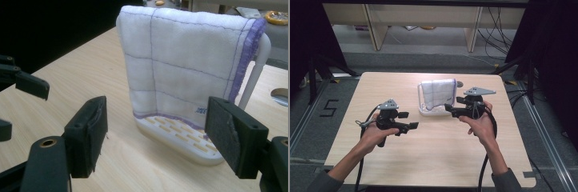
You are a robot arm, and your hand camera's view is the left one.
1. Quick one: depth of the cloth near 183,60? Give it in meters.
0.172
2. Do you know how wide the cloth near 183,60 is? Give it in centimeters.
12.5
